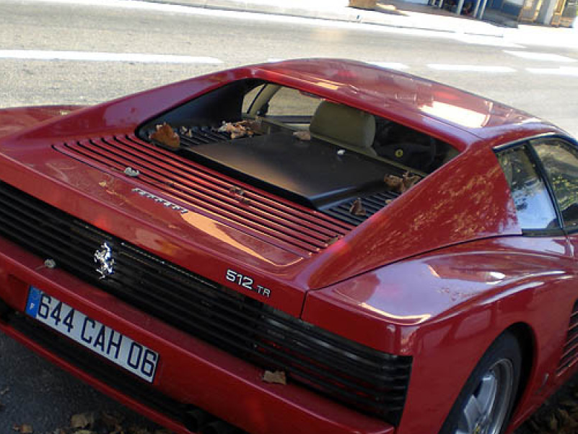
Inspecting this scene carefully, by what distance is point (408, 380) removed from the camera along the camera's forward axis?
2.93 metres

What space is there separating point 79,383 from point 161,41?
9.72m

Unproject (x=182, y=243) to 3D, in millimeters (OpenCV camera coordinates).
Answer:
(-336, 85, 3149)

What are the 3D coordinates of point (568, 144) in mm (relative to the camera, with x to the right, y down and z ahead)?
(1319, -341, 4666)

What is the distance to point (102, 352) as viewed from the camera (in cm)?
333

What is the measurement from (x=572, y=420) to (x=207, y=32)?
11.3m

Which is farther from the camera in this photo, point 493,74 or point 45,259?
point 493,74

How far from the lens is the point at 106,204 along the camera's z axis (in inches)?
131

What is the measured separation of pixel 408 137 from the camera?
13.7 ft

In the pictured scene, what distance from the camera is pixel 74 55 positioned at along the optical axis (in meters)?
10.9

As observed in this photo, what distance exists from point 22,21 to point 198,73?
270 centimetres

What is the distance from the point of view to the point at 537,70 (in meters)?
21.0

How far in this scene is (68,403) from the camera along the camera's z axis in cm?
389

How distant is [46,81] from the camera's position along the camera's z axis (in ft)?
30.3

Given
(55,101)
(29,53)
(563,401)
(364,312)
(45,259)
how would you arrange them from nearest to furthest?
(364,312) → (45,259) → (563,401) → (55,101) → (29,53)

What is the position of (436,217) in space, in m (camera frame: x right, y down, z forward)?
(0.52, 0.00, 3.51)

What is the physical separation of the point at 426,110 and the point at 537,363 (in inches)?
44.7

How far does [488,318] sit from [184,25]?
501 inches

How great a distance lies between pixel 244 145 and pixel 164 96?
525 millimetres

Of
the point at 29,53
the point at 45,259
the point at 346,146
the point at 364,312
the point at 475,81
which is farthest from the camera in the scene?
the point at 475,81

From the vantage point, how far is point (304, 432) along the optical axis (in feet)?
9.63

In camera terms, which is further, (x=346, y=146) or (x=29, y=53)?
(x=29, y=53)

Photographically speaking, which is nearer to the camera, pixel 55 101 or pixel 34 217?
pixel 34 217
